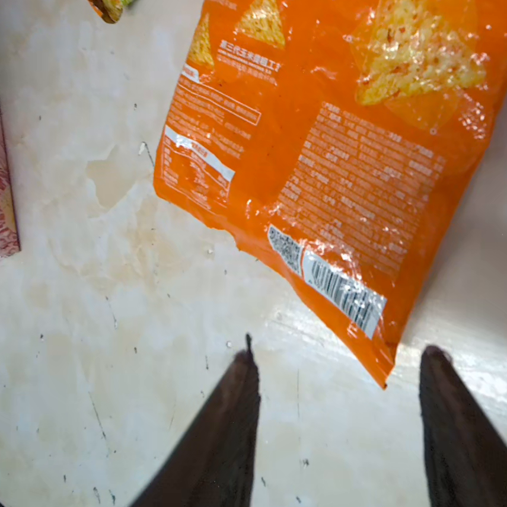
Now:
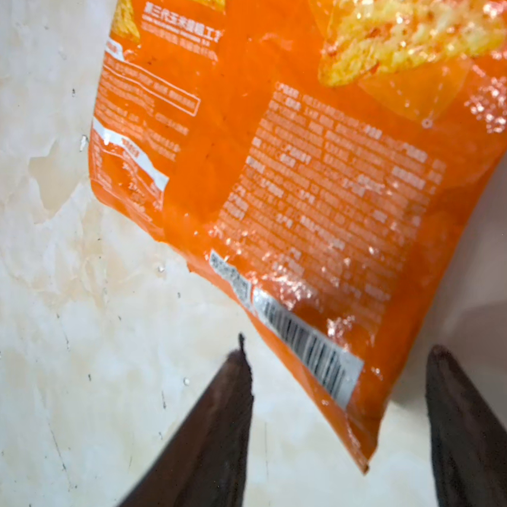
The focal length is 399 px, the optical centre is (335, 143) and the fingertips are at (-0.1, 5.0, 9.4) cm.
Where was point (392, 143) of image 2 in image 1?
[409, 144]
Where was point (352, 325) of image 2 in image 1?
[379, 273]
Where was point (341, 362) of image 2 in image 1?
[370, 301]
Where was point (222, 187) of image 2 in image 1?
[280, 177]
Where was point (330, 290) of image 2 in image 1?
[363, 248]
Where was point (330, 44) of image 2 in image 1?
[364, 76]
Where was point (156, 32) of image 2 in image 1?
[228, 62]
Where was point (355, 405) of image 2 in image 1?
[379, 334]
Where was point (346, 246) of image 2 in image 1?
[376, 216]
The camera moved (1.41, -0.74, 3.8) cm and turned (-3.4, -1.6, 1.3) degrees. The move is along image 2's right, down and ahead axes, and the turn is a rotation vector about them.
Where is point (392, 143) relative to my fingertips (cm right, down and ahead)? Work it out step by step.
Same point in image 1: (409, 144)
Lens distortion: small
Without the rotation = (409, 144) rotated by (3.4, 1.6, -1.3) degrees = (420, 118)
Shift in x = 420 − 392 = 28 px
Pixels from centre = 420 − 335 = 85 px
Depth = (focal length × move right − pixels from centre × move ahead) ÷ shift = (399 × 1.41 − 85 × 3.8) ÷ 28 = (562.59 − 323) ÷ 28 = 239.59 ÷ 28 = 8.6 cm
Right of the camera = (x − centre x) × depth ÷ focal length = (392 − 335) × 8.6 ÷ 399 = 1.2 cm
Down from the camera = (y − centre y) × depth ÷ focal length = (143 − 143) × 8.6 ÷ 399 = 0.0 cm
Offset = (right, down, depth) − fingertips = (1.2, 0.0, 8.6) − (-0.1, 5.0, 9.4) = (1.3, -5.0, -0.8) cm
Between the fingers? no
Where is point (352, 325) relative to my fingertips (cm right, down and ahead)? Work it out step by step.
Same point in image 1: (379, 273)
Lens distortion: small
Without the rotation = (379, 273) rotated by (3.4, 1.6, -1.3) degrees = (392, 247)
Shift in y = 247 − 325 = -78 px
Pixels from centre = 247 − 143 = 104 px
Depth = (focal length × move down − pixels from centre × move ahead) ÷ shift = (399 × (-0.74) − 104 × 3.8) ÷ (-78) = (-295.26 − 395.2) ÷ (-78) = -690.46 ÷ (-78) = 8.9 cm
Right of the camera ≈ 0.4 cm
Down from the camera ≈ 3.8 cm
Offset = (right, down, depth) − fingertips = (0.4, 3.8, 8.9) − (-0.1, 5.0, 9.4) = (0.5, -1.2, -0.5) cm
Between the fingers? maybe
